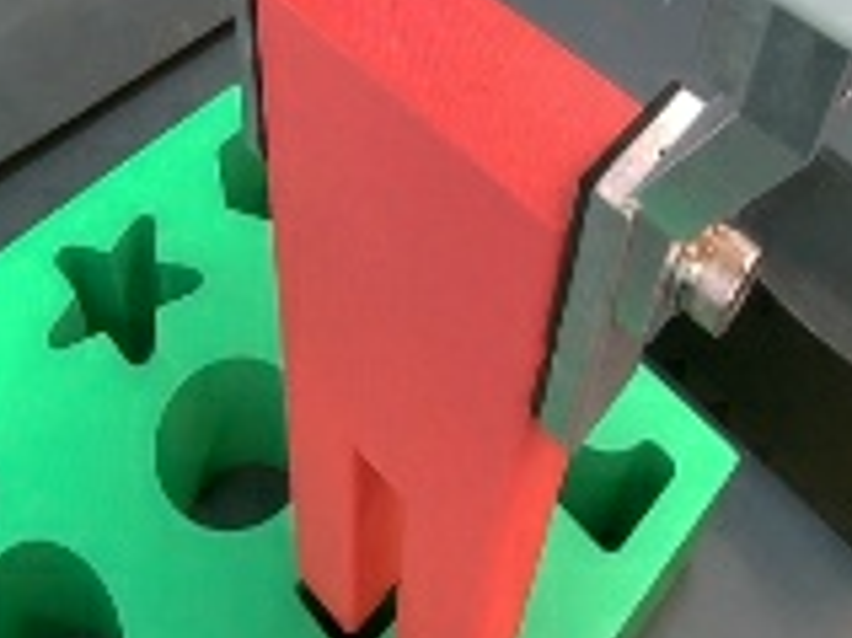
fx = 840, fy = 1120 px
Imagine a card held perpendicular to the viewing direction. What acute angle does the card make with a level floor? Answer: approx. 43 deg
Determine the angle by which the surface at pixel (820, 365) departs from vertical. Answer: approx. 1 deg
